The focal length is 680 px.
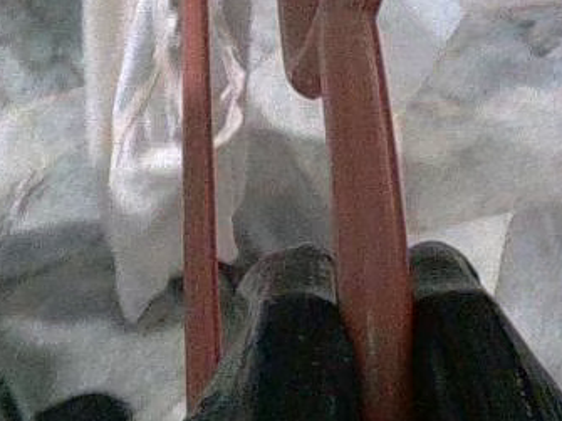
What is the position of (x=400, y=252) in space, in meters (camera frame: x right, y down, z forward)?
(0.014, 0.005, 0.076)

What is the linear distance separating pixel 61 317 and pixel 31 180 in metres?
0.162

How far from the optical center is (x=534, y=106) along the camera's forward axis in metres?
0.923

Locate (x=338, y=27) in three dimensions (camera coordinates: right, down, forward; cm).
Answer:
(0.9, -2.6, 10.0)

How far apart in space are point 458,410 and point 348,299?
0.018m

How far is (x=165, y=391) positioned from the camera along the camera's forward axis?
0.734 metres

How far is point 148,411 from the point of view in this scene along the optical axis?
2.380 ft

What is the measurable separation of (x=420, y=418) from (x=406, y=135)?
0.839 metres

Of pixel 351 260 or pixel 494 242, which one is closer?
pixel 351 260

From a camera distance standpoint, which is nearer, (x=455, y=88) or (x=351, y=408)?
(x=351, y=408)

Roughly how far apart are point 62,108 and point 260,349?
813 mm

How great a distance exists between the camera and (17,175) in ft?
2.606

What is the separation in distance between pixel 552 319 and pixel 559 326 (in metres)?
0.012

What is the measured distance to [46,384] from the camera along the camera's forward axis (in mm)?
723

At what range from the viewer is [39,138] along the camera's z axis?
81.2cm

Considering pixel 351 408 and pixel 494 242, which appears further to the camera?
pixel 494 242

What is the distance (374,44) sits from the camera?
98 millimetres

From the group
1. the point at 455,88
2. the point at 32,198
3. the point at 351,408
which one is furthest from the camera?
the point at 455,88

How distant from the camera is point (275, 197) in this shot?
0.815 metres

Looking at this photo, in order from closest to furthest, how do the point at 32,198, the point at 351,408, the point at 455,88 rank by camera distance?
1. the point at 351,408
2. the point at 32,198
3. the point at 455,88

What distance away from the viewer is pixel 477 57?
937 millimetres

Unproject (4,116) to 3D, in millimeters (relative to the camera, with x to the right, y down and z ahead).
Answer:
(-312, -105, 817)

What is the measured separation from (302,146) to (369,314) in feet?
2.540
